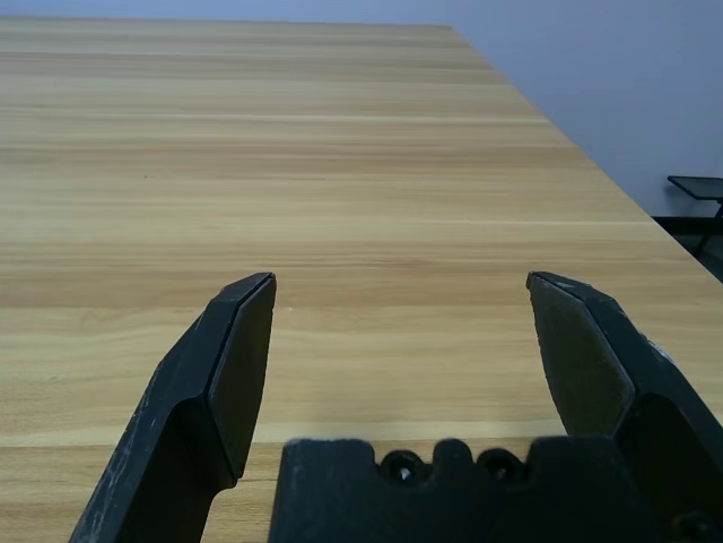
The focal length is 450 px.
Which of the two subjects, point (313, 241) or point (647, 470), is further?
point (313, 241)

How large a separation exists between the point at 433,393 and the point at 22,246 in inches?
10.33

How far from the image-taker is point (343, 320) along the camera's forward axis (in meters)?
0.232

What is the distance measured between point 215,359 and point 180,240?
0.727 feet

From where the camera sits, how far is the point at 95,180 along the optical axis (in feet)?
1.162

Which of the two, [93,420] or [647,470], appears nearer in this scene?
[647,470]

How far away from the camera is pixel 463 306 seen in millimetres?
246

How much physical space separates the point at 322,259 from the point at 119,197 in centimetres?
17.3

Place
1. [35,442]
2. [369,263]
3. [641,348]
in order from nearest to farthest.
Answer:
[641,348] < [35,442] < [369,263]

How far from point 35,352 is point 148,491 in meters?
0.181

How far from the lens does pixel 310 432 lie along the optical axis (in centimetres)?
17.8

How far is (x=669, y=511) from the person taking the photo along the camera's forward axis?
0.238 feet

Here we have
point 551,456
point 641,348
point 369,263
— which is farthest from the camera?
point 369,263

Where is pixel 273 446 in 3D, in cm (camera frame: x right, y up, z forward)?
(-3.2, -6.8, 17.3)

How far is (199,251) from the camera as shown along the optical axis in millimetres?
277

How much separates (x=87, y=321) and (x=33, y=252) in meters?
0.085

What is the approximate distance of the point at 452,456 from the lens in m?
0.062

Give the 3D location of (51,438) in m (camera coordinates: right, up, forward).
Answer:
(-0.117, -0.064, 0.169)

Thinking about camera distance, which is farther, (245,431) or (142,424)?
(245,431)

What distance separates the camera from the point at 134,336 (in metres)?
0.215

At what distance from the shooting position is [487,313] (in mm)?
241

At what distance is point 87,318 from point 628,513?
0.240 m

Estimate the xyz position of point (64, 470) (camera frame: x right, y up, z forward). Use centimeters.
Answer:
(-10.5, -7.2, 15.9)
